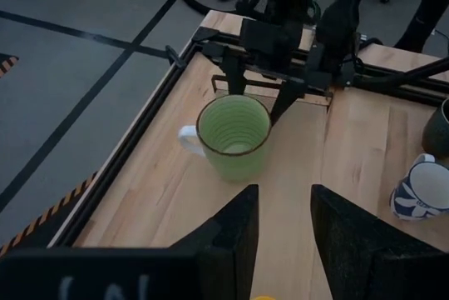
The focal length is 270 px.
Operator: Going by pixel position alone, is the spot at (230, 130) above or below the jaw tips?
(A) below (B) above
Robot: (B)
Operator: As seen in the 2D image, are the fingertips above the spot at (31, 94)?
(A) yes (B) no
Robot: (B)
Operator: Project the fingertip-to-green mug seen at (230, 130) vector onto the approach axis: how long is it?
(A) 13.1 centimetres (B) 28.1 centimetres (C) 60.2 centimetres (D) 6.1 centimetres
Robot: (B)
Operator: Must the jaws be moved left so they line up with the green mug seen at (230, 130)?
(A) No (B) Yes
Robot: (B)
